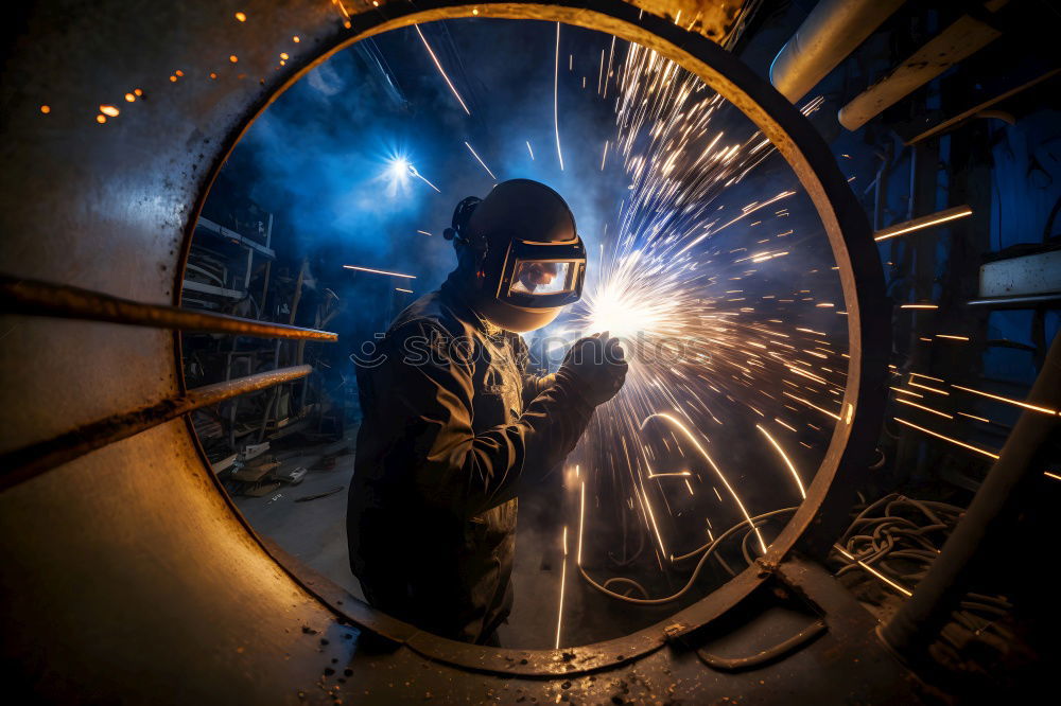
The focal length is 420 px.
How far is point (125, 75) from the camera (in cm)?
47.0
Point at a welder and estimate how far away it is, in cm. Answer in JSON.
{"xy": [471, 415], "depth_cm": 77.9}
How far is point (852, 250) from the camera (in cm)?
62.8
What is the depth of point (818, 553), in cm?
62.9
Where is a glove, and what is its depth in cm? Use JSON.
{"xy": [595, 367], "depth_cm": 91.4}
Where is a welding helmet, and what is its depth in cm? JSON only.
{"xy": [522, 253], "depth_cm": 90.6}
